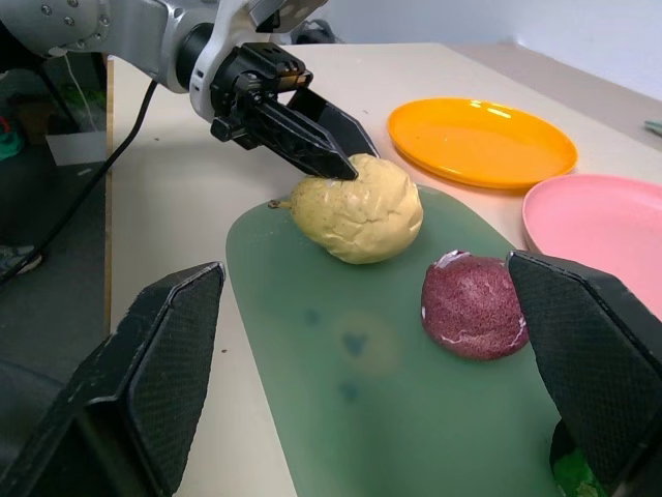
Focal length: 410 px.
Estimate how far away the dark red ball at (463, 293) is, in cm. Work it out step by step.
Actual span ≈ 6.0 cm
Edges: (450, 253), (486, 359)
Apparent span = √((486 − 450)² + (359 − 253)²) = 112 px
Distance = focal length × actual span ÷ apparent span = 410 × 6.0 ÷ 112 = 22.0 cm
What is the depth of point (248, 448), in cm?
19.1
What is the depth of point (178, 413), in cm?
7.1
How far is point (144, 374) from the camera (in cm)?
5.9
